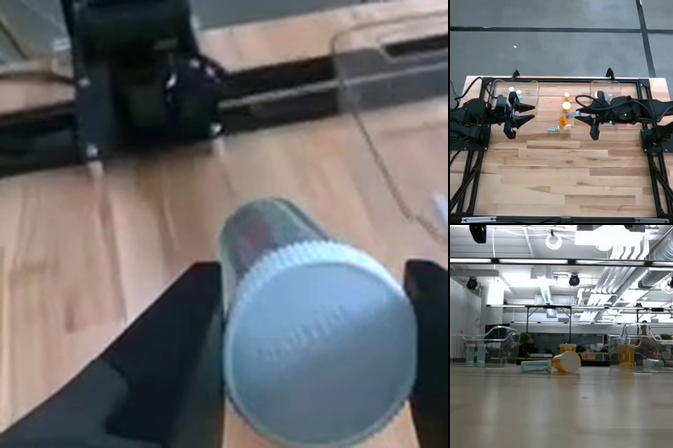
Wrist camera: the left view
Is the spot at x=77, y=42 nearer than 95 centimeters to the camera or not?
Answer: Yes
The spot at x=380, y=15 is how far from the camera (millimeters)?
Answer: I'd estimate 787 millimeters.
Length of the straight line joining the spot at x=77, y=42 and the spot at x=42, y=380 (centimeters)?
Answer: The distance is about 25.6 centimeters.
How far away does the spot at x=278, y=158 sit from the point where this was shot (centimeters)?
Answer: The camera is 63.8 centimeters from the spot at x=278, y=158.
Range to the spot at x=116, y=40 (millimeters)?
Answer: Somewhere near 573 millimeters.
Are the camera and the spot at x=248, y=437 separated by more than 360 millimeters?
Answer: Yes
